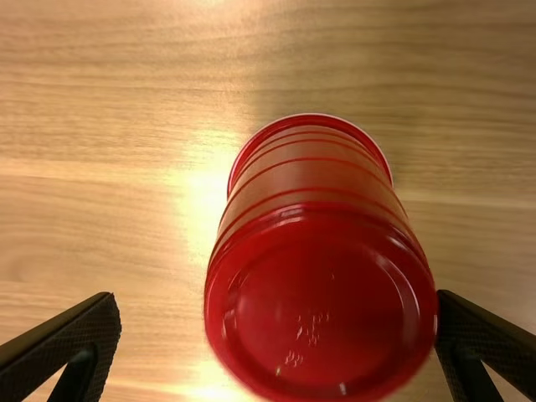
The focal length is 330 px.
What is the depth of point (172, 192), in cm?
19.5
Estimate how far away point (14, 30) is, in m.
0.173
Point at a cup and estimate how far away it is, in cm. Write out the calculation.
Position in the image: (321, 301)
Edges: (211, 257), (425, 257)
Size in the image = 425 − 211 = 214 px
True size ≈ 5.2 cm
Depth = focal length × true size / size in the image = 330 × 5.2 / 214 = 8.0 cm
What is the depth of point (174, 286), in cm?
21.6
